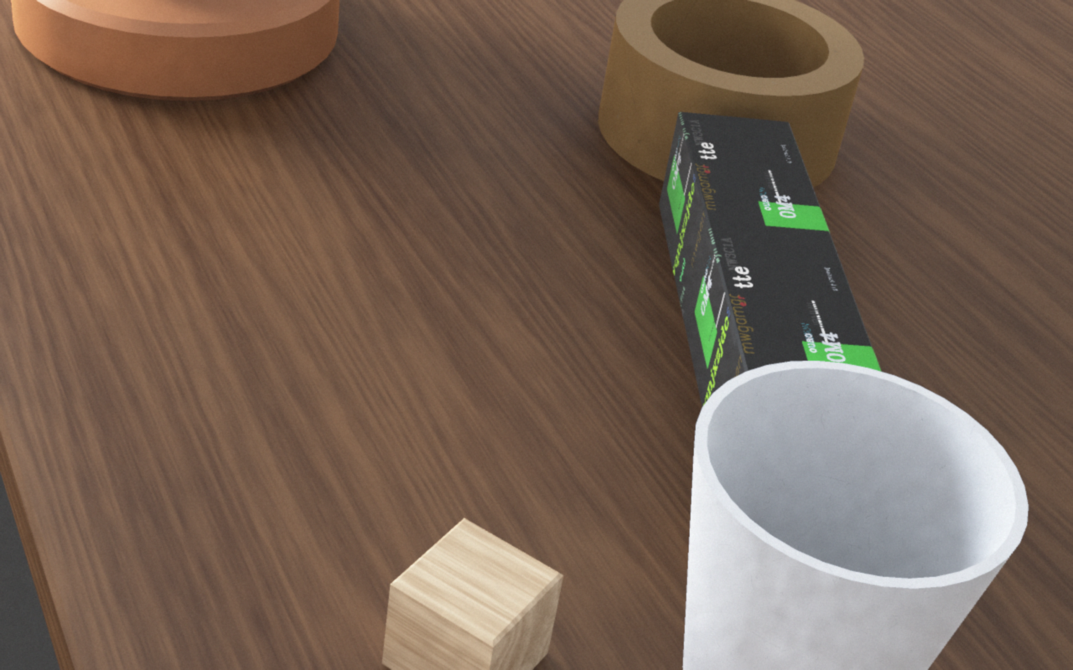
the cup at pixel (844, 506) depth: 418 mm
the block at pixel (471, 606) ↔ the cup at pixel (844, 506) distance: 110 mm
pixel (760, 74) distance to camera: 683 mm
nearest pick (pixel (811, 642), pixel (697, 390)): pixel (811, 642)
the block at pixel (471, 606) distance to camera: 380 mm
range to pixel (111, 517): 433 mm
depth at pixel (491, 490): 463 mm
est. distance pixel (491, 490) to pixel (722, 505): 125 mm
